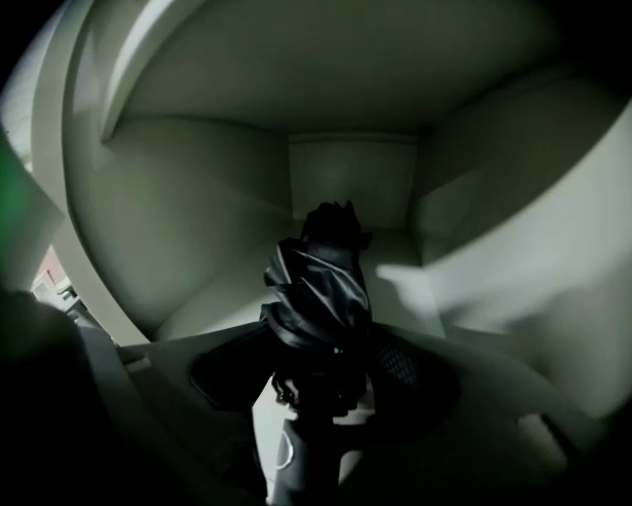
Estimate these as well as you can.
Prompt: How far away from the viewer does point <394, 223> sit, in centimeters? Number only.
Response: 33.2

Prompt: Looking at this photo, is point <416, 180> or point <380, 315> farther from where the picture was taken?
Response: point <416, 180>

Prompt: Report the depth value at point <385, 317>. Measure in centimeters. Number only.
Response: 14.6

Prompt: Give the depth of point <403, 210> relative to the camera. Measure in centimeters. Number only.
Response: 31.2

